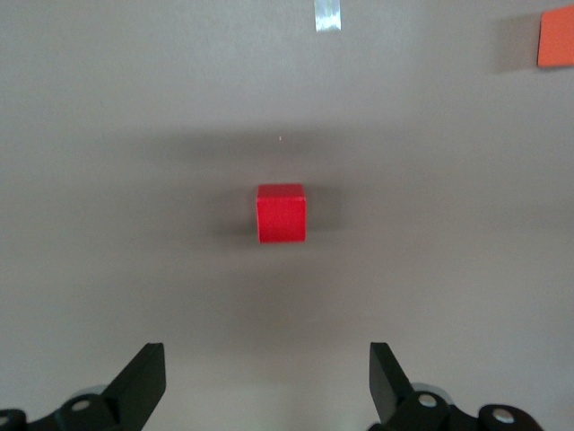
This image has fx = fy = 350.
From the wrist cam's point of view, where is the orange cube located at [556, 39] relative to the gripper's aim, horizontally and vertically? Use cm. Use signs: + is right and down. 26.2, -21.7
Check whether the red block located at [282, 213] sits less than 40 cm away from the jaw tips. yes
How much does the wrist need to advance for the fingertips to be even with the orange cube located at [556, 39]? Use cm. 18.2
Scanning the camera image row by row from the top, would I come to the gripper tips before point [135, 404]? yes
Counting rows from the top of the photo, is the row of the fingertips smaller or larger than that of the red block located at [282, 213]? larger
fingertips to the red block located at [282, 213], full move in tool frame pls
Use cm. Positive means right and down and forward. 0.2, -5.2, 18.4
